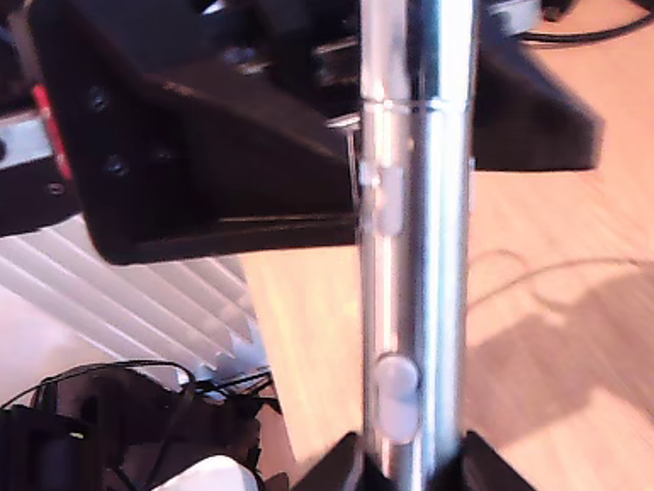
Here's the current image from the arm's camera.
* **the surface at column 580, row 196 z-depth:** 52 centimetres
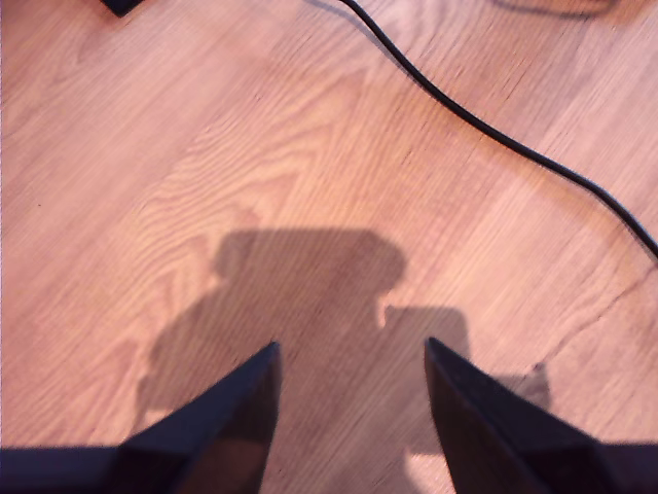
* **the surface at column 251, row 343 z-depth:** 23 centimetres
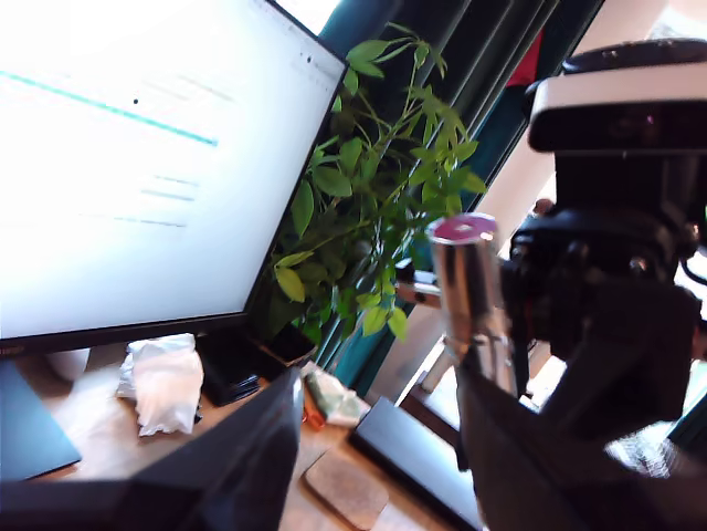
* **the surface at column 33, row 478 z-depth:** 42 centimetres
